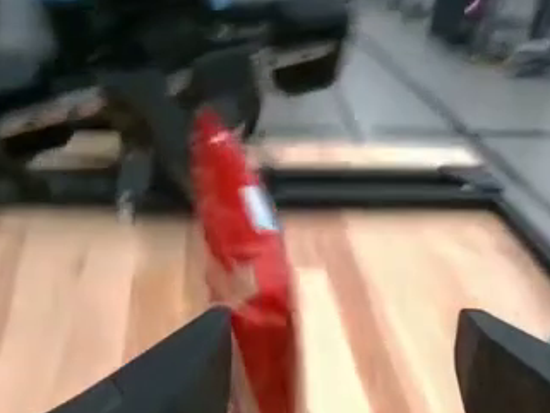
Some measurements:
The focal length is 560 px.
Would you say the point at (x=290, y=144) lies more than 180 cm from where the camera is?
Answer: No
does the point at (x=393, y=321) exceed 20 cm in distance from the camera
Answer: Yes
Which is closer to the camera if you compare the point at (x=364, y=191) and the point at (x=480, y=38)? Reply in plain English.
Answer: The point at (x=364, y=191) is closer.
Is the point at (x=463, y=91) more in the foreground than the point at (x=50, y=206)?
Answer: No
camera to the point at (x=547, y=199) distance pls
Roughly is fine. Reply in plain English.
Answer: Close to 260 cm.
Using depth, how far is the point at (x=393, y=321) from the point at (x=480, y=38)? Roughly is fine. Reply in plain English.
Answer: Around 476 cm, point to point.
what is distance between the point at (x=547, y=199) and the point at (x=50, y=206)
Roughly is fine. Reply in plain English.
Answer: Roughly 254 cm.
